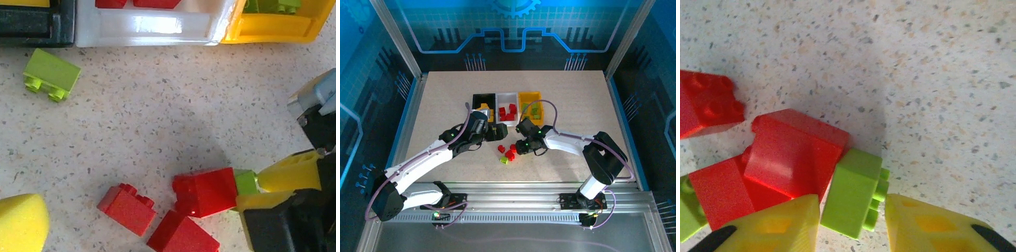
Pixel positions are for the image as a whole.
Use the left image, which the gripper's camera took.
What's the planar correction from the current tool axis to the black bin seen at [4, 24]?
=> 12 centimeters left, 2 centimeters up.
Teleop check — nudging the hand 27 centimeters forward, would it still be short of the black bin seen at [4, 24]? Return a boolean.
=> False
